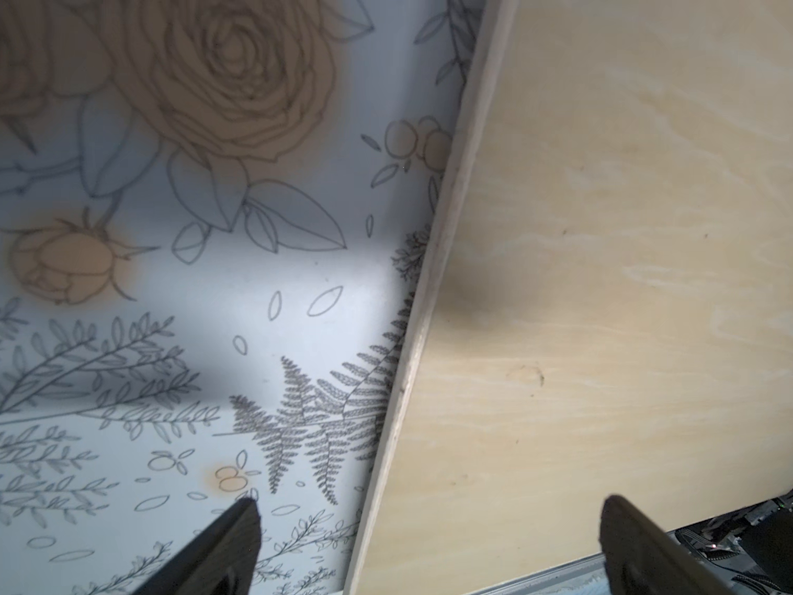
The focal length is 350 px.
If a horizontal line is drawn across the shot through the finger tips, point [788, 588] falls below it.
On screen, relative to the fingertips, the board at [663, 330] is higher.
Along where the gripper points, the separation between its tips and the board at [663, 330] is 0.066 metres.
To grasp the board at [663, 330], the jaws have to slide right.
